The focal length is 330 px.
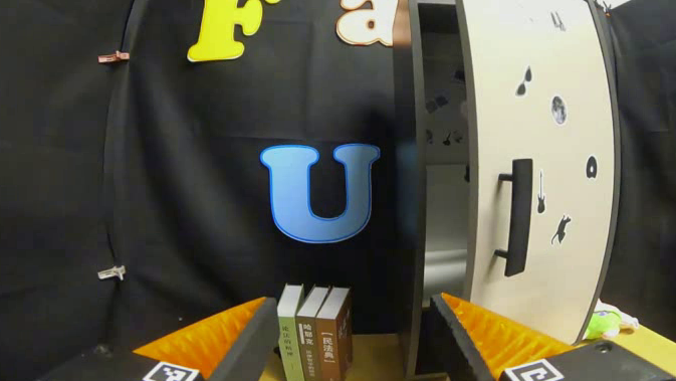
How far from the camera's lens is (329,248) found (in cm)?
90.0

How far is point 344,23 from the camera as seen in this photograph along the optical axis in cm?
84.0

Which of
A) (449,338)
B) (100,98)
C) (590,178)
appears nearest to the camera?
(449,338)

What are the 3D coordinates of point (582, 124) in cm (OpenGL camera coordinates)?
(36.5, 9.9, -36.9)

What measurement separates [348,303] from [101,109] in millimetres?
855

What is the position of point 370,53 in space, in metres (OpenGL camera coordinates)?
(0.092, 0.448, -0.850)

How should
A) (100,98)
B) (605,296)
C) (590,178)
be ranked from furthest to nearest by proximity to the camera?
(605,296), (100,98), (590,178)

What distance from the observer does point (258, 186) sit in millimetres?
873

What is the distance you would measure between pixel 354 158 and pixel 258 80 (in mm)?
369

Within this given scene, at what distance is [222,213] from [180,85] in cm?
43.5

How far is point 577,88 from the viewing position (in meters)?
0.36

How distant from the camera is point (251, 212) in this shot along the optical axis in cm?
87.9

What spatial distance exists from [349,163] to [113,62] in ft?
2.59

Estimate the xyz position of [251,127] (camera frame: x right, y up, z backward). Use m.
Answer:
(-0.242, 0.194, -0.852)

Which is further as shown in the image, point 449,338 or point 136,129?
point 136,129

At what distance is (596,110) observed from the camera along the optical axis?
371 millimetres

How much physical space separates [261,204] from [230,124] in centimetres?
26.9

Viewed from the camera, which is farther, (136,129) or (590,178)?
(136,129)

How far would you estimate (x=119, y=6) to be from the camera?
65.9cm

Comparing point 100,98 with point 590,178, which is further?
point 100,98

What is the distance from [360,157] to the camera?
2.878 feet

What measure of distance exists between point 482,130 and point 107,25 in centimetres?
101.0

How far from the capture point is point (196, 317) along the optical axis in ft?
2.86
